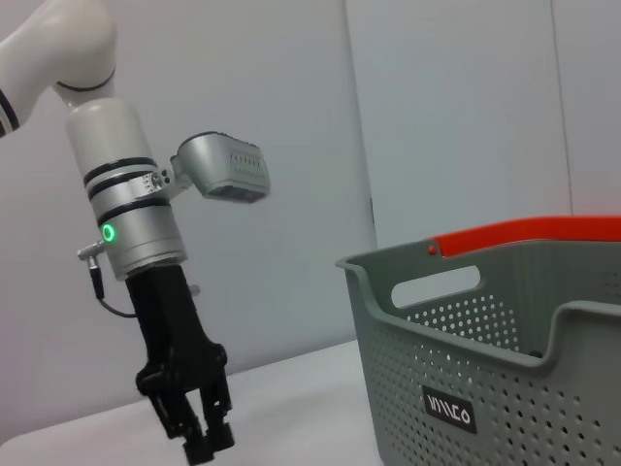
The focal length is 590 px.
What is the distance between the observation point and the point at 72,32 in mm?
482

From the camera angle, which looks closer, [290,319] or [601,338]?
[601,338]

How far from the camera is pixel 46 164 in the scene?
831mm

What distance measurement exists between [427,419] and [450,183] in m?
0.421

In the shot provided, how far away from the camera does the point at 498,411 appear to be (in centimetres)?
36.0

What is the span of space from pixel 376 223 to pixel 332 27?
32.3 centimetres

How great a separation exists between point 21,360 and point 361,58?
670 millimetres

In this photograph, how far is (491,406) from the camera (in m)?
0.365

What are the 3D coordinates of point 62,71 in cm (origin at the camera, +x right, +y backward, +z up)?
(-21.2, -49.7, 13.7)

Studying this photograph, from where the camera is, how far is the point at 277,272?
94.0cm

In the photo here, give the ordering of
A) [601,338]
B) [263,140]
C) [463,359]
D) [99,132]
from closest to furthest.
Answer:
1. [601,338]
2. [463,359]
3. [99,132]
4. [263,140]

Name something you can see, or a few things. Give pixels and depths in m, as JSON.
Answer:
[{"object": "bin", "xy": [485, 360], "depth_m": 0.358}]

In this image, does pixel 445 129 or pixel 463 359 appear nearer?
pixel 463 359

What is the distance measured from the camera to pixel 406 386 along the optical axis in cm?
46.1

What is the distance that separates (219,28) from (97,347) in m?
0.506

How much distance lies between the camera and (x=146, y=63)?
0.865 meters

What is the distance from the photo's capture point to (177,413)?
0.487 meters

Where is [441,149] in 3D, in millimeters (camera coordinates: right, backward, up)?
(168, -796, 116)
